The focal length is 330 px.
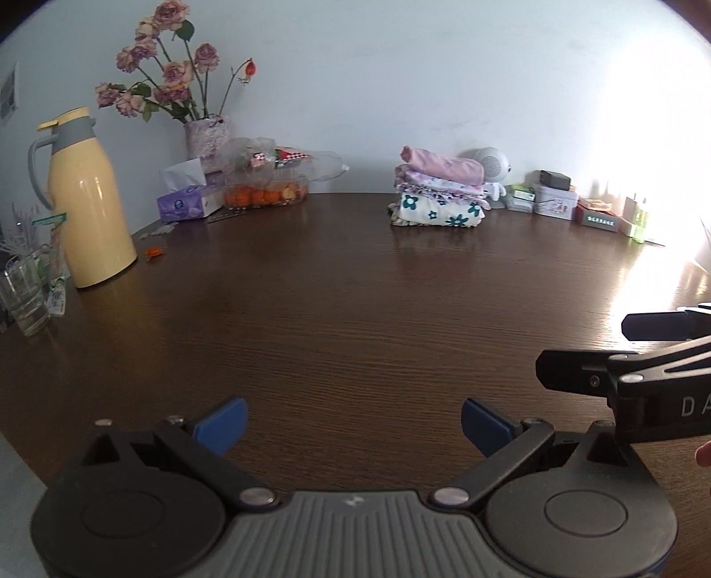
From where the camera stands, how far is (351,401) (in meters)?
0.236

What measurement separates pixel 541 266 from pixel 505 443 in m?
0.394

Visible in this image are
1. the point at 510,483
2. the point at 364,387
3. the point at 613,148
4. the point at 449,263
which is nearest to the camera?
the point at 510,483

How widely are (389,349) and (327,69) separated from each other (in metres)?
0.709

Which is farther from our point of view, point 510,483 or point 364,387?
point 364,387

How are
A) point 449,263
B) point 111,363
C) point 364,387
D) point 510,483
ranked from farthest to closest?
point 449,263 → point 111,363 → point 364,387 → point 510,483

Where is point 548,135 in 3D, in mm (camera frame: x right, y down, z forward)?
(443, -429, 578)

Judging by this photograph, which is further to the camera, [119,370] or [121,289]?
[121,289]

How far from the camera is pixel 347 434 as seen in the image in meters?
0.212

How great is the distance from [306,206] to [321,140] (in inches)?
8.00

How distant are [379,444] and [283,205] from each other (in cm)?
62.0

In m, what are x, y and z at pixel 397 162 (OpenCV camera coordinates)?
(0.098, -0.379, 0.716)

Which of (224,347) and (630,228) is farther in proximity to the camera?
(630,228)

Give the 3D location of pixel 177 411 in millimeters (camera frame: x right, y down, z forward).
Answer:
(-142, 71, 228)

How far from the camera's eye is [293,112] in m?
0.692

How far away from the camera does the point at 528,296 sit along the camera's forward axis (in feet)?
1.131

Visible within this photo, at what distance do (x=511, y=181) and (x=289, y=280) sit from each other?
0.595 meters

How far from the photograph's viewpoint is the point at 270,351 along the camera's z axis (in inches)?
11.28

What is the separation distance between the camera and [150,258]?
0.505 m

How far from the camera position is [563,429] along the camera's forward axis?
0.196m

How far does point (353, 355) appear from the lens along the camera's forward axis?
27.7 cm

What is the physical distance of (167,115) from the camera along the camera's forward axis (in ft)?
2.384
